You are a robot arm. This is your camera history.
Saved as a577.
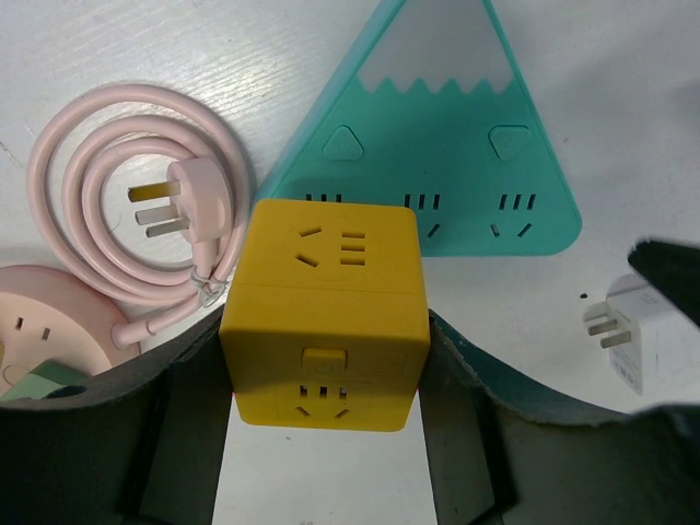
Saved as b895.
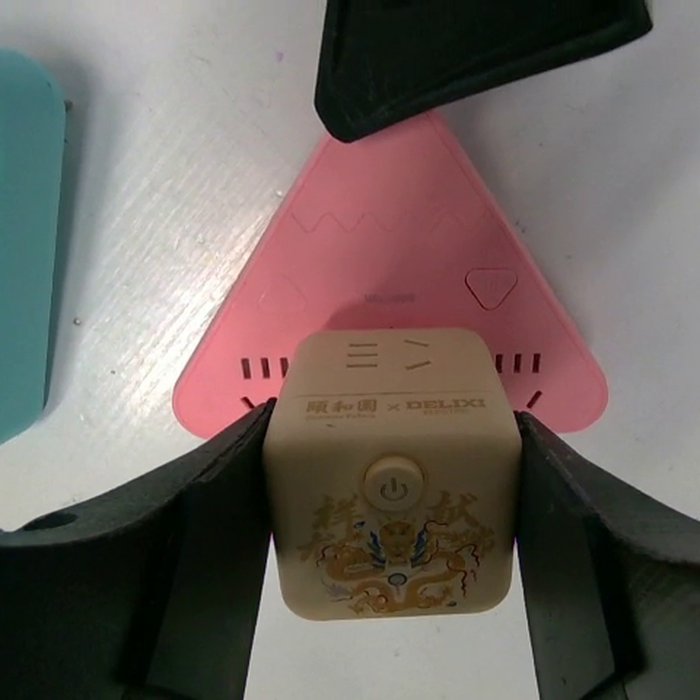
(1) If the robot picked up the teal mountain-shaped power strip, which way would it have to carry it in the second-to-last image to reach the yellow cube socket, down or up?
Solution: Down
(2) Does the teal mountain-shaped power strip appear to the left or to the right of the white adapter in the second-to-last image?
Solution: Left
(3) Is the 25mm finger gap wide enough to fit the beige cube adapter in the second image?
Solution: No
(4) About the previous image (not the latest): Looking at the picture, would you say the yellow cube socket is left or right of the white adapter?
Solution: Left
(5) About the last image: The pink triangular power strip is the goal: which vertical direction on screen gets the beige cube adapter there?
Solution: Up
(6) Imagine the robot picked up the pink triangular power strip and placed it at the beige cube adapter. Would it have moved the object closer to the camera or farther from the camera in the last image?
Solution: Closer
